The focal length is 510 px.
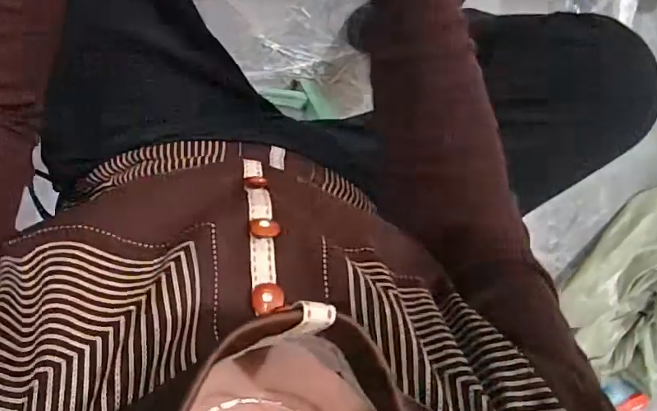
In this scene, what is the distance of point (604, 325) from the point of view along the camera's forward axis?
1.383 meters

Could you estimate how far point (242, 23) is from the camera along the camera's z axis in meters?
0.753

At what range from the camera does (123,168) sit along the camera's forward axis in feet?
1.194

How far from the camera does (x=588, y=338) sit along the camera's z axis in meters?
1.389

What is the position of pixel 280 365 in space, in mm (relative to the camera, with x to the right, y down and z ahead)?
(-19, 71, 216)

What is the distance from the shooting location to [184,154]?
36.9cm

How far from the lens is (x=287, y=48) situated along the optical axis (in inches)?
31.32

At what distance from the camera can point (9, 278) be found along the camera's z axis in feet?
0.583

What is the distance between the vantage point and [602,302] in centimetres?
129.9

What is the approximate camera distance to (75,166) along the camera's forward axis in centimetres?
36.8

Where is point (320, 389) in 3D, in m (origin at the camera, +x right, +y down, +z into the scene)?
(-0.001, 0.077, 0.206)

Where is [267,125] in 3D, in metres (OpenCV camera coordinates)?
(-0.049, -0.066, 0.416)
